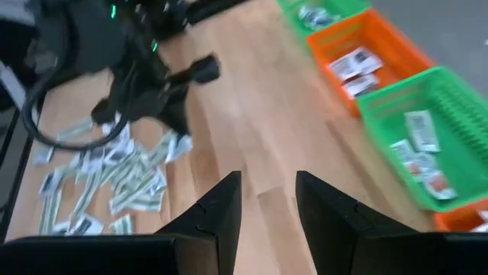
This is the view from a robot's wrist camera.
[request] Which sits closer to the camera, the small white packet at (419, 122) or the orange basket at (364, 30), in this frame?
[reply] the small white packet
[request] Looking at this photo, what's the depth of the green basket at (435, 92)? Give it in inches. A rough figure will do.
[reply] 12 in
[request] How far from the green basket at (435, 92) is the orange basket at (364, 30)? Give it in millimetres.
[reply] 155 mm
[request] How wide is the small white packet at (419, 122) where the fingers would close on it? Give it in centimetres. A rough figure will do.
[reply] 3 cm
